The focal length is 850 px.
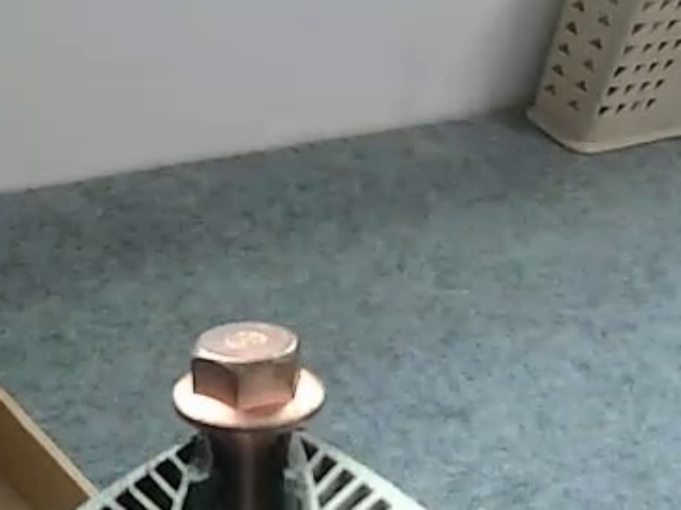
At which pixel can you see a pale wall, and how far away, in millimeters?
(136, 32), 497 millimeters

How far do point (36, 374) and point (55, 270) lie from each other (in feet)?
0.265

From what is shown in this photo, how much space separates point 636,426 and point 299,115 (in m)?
0.301

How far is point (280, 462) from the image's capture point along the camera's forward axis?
128mm

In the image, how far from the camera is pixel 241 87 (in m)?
0.559

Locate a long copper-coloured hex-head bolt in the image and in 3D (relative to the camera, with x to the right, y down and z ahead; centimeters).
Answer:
[256,372], at (-1.2, 1.7, 12.3)

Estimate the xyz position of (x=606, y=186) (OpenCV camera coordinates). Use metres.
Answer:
(0.193, -0.049, 0.646)

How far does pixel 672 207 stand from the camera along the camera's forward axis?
63.7cm

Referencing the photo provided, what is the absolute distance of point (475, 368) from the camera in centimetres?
45.8

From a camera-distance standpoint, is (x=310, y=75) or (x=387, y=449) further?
(x=310, y=75)

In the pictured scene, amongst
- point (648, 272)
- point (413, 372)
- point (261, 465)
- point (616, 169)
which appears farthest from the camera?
point (616, 169)

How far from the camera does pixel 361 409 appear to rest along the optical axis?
417mm

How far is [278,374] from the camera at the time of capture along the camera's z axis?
0.411 feet

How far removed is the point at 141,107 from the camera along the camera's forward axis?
20.75 inches

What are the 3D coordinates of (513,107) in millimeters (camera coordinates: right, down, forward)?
(140, -119, 721)

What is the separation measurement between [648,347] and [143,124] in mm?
331

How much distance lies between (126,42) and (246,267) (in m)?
0.149

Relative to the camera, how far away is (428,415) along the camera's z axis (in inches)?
16.63

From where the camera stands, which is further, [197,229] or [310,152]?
[310,152]
